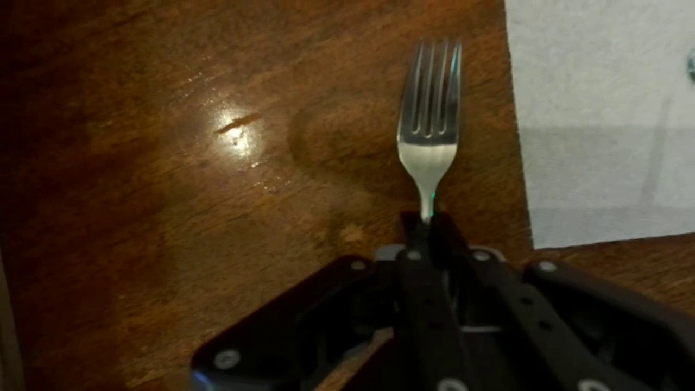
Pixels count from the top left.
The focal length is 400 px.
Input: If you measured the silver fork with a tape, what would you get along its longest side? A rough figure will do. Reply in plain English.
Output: Estimated 70 millimeters.
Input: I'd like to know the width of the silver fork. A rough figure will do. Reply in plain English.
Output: 24 millimeters, roughly.
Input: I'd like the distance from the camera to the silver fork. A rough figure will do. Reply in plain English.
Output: Around 161 millimeters.
